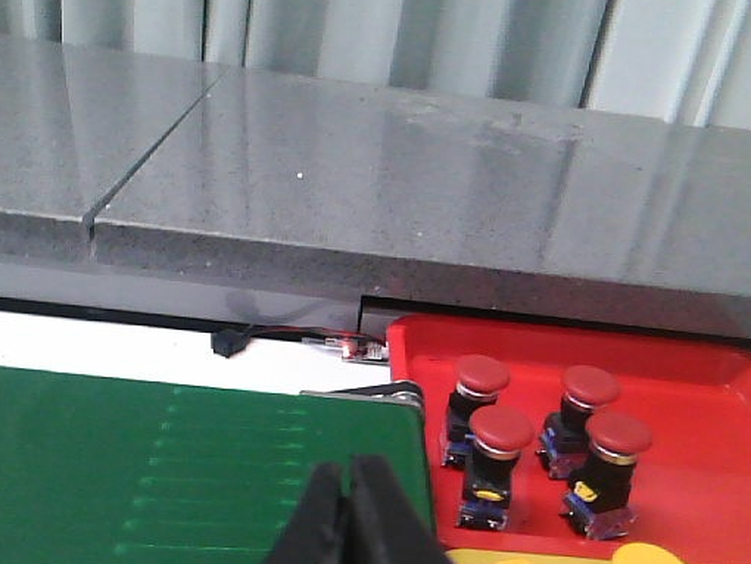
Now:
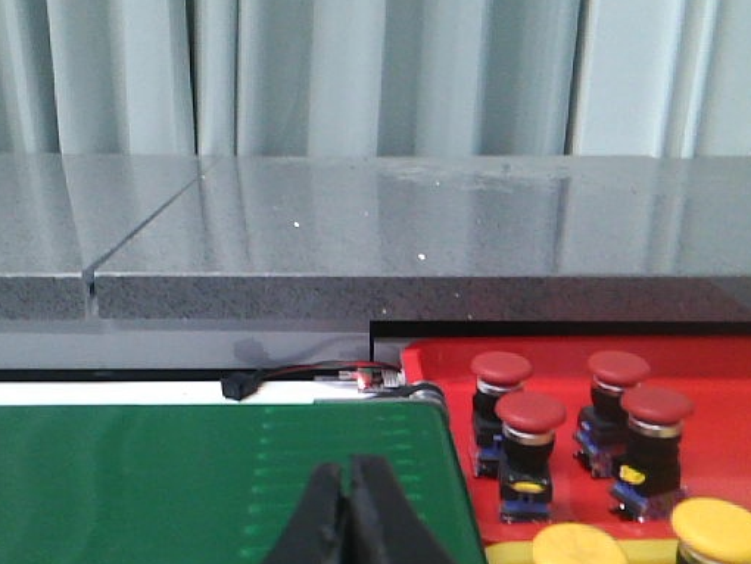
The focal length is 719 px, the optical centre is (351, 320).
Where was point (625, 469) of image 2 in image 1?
[579, 484]
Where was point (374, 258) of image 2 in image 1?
[373, 230]
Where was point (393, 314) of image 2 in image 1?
[385, 291]
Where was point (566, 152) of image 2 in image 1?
[581, 104]
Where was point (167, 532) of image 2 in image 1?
[157, 526]
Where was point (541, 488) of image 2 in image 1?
[500, 497]
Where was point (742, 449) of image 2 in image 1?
[692, 461]
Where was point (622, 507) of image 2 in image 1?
[571, 514]
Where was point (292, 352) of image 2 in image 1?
[282, 311]
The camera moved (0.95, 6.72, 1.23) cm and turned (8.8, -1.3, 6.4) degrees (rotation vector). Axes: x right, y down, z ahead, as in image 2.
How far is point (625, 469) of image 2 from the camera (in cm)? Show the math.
Match in image 1: (579, 484)
Lens distortion: small
With the camera's turn undone = (579, 484) rotated by (-8.8, 1.3, -6.4) degrees = (632, 577)
Disparity in y = 577 - 469 = 108 px
Pixels from centre = 577 - 320 = 257 px
Depth = (focal length × move down - pixels from centre × move ahead) / disparity = (719 × 6.72 - 257 × 1.23) / 108 = (4831.68 - 316.11) / 108 = 4515.57 / 108 = 41.8 cm
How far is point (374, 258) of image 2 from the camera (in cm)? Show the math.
Match in image 1: (373, 230)
Lens distortion: small
With the camera's turn undone = (373, 230) rotated by (-8.8, 1.3, -6.4) degrees = (385, 338)
Disparity in y = 338 - 258 = 80 px
Pixels from centre = 338 - 320 = 18 px
Depth = (focal length × move down - pixels from centre × move ahead) / disparity = (719 × 6.72 - 18 × 1.23) / 80 = (4831.68 - 22.14) / 80 = 4809.54 / 80 = 60.1 cm
